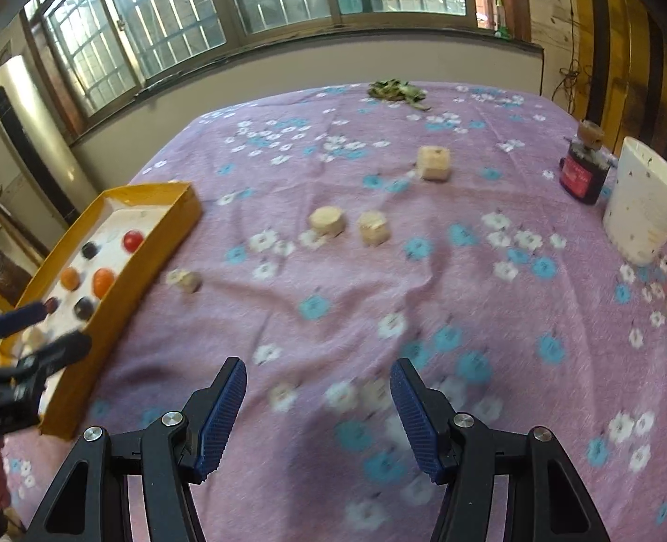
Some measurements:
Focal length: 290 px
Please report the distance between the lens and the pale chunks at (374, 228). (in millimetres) 221 millimetres.
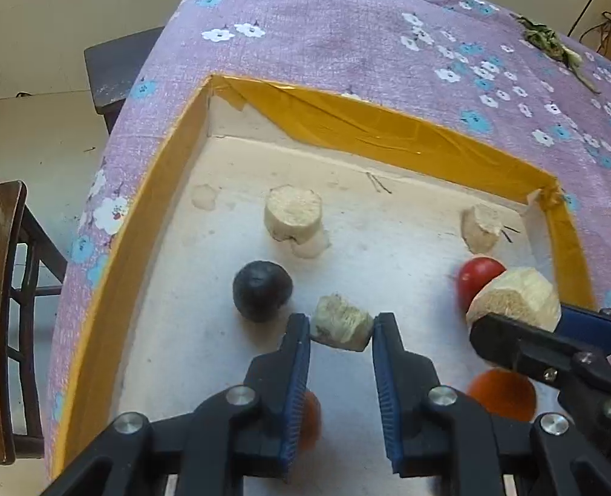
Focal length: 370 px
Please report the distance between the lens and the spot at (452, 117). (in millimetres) 273 millimetres.
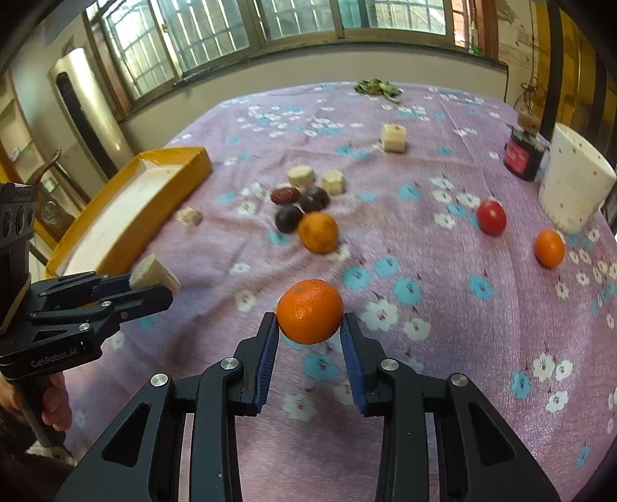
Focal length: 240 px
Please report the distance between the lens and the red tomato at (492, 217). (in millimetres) 157 millimetres.
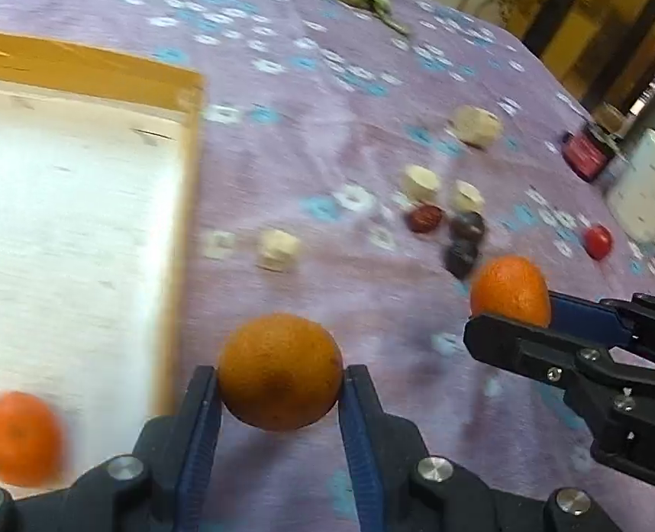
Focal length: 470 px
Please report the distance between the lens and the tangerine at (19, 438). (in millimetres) 124 millimetres.
